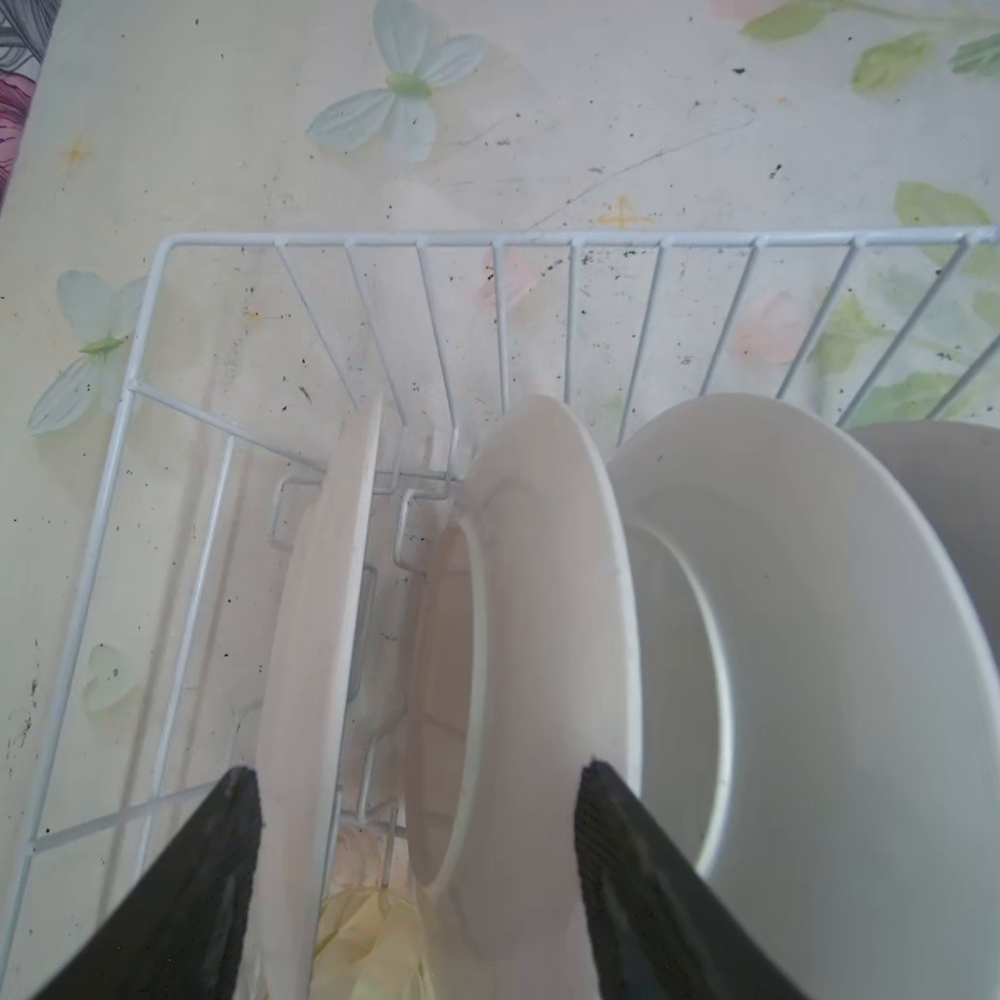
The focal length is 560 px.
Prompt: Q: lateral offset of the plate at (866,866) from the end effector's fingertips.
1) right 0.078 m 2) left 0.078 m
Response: 1

